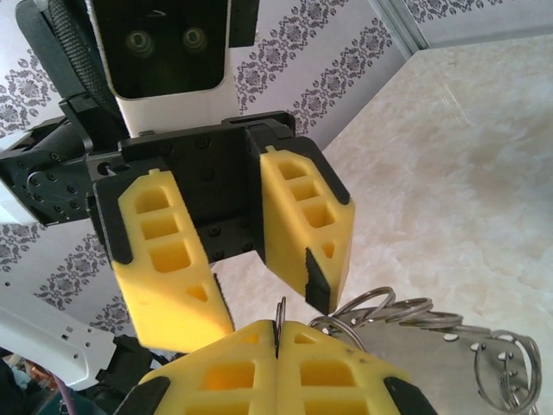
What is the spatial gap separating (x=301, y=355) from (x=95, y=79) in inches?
6.97

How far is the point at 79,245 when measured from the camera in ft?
2.33

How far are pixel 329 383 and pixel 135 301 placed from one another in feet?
0.19

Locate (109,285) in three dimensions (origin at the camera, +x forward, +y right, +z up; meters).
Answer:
(0.756, -0.375, -0.167)

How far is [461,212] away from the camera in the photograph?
375 millimetres

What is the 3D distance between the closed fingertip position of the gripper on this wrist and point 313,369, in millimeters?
23

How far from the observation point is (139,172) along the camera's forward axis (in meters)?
0.12

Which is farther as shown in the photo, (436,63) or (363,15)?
(363,15)

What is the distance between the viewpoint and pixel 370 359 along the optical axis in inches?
2.76

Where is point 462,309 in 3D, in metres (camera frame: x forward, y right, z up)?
(0.308, 0.170, -0.089)

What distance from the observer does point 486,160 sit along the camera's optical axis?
39.6 cm

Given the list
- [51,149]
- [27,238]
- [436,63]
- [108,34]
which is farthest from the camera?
[27,238]

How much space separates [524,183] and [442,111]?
212mm

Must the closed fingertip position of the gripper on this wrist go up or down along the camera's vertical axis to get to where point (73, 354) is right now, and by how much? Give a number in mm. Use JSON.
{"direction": "down", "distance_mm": 141}

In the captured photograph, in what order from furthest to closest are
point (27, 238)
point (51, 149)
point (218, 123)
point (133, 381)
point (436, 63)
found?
1. point (27, 238)
2. point (436, 63)
3. point (133, 381)
4. point (51, 149)
5. point (218, 123)

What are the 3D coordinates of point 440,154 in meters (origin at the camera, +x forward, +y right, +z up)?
(0.459, 0.222, 0.077)

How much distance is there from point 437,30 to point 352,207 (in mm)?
707

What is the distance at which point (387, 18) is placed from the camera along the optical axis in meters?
0.71

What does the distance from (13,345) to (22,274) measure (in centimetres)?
38.6

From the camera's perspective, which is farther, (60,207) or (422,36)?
(422,36)

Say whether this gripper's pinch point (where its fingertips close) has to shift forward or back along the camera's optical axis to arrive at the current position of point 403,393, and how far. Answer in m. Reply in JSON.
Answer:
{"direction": "back", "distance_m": 0.035}

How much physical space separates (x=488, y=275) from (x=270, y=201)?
27.1 cm

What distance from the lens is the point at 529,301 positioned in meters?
0.27

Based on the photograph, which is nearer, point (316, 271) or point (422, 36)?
point (316, 271)

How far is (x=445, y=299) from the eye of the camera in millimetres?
325

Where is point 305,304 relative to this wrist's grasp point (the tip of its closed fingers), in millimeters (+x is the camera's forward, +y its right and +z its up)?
(367, 38, -92)

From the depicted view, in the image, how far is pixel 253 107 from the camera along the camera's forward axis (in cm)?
70.8
